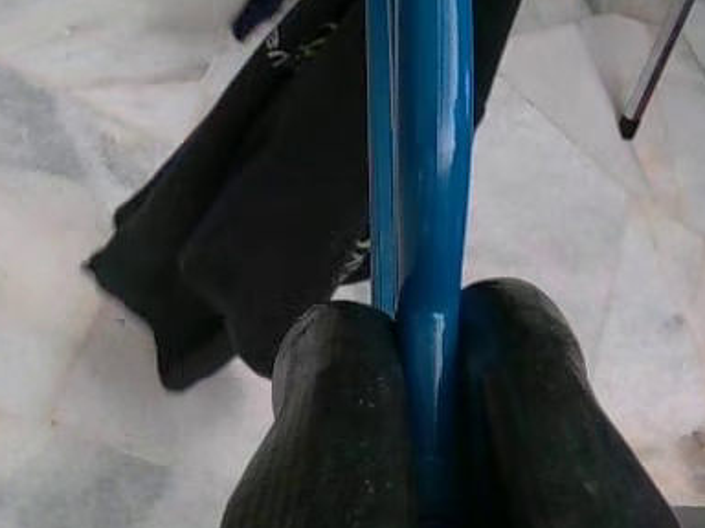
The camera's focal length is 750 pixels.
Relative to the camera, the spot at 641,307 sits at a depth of 110.1 cm.
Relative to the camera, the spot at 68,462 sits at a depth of 73.1 cm.
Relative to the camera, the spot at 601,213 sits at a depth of 113.5 cm.
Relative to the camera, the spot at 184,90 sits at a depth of 92.6 cm.
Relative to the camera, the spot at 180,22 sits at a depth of 95.5 cm.
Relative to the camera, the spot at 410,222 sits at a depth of 8.2 cm.
